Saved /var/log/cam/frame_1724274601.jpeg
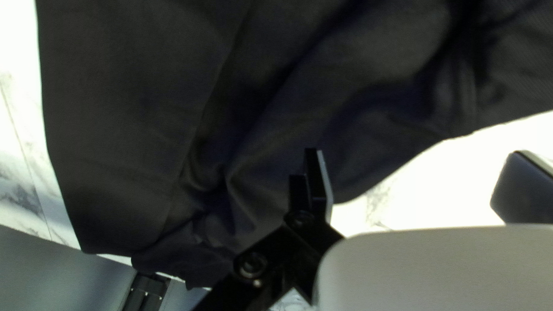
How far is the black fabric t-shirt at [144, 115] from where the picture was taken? 0.203m
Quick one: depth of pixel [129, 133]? 0.219m
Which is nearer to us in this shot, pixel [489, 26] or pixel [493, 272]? Pixel [493, 272]
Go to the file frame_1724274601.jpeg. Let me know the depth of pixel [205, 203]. 0.265m
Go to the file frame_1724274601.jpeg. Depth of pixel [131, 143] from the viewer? 0.226m
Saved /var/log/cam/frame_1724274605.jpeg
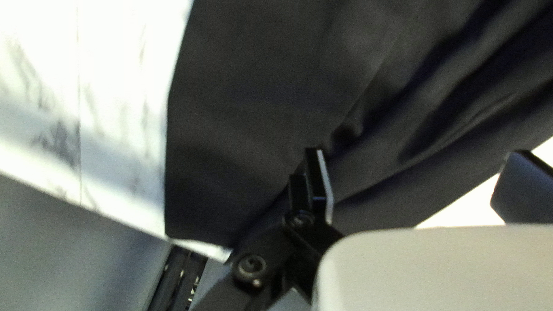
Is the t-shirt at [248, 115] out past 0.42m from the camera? No
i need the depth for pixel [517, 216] 0.133m
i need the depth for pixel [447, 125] 0.188m
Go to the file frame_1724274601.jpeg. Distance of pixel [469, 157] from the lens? 0.200m
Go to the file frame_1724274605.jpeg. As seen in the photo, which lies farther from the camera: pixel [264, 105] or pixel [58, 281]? Pixel [58, 281]
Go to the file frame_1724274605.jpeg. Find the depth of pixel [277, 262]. 0.098m
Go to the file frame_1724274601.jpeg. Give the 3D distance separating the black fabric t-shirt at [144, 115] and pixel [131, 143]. 0.034m
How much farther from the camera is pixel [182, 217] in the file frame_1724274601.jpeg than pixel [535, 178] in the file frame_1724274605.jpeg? 0.179m
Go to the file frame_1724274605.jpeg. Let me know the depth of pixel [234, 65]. 0.192m
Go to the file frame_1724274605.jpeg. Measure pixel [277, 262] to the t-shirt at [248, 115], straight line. 0.137m
